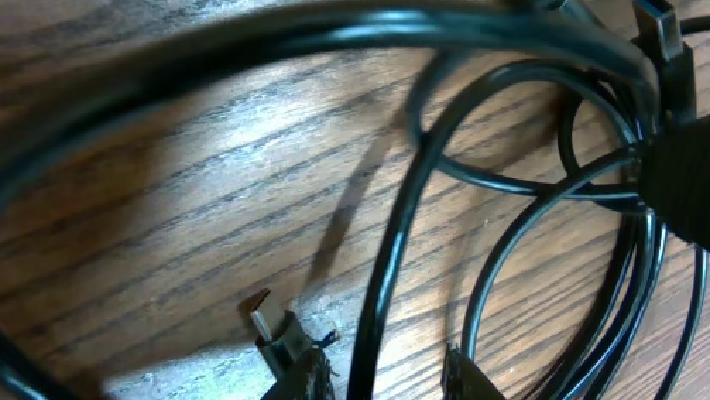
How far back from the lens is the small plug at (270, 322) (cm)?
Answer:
The camera sees the small plug at (270, 322) at a depth of 10.1cm.
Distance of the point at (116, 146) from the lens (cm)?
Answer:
From the viewpoint of this photo, the point at (116, 146) is 8.1cm away.
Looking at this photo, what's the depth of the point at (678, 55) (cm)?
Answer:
In camera coordinates, the point at (678, 55) has a depth of 10.4cm.
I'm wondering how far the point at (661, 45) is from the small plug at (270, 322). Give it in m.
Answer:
The segment joining the small plug at (270, 322) and the point at (661, 45) has a length of 0.110m.
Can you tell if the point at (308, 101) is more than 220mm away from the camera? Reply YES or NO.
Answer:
NO
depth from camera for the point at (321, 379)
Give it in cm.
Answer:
Along the camera's viewing axis, the point at (321, 379) is 9.0cm out.
